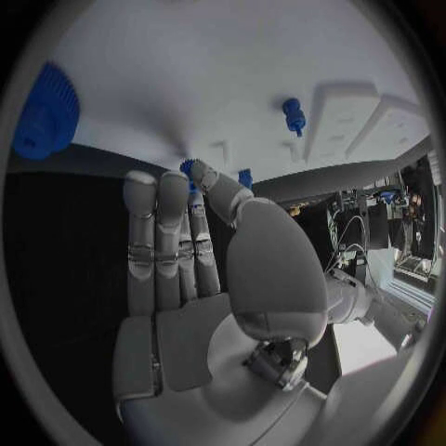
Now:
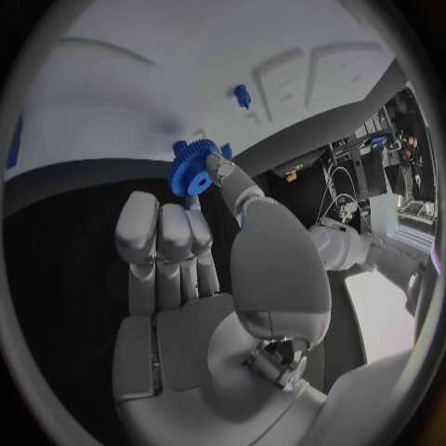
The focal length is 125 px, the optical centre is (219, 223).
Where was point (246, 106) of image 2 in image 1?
[298, 131]
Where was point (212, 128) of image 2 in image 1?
[238, 146]
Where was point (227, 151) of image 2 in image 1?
[245, 177]
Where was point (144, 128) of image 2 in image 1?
[142, 116]
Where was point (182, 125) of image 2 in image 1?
[199, 129]
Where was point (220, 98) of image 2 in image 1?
[263, 108]
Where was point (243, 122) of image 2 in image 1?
[277, 150]
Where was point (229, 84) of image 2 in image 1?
[283, 90]
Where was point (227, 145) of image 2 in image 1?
[247, 170]
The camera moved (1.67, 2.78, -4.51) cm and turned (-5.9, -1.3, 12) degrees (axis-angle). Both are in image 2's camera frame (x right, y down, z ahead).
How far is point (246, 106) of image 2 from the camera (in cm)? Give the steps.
In image 1: (298, 131)
Lens distortion: too large to triangulate
Estimated depth ≈ 10.5 cm
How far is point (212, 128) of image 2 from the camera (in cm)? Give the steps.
In image 1: (238, 146)
Lens distortion: too large to triangulate
Estimated depth ≈ 15.7 cm
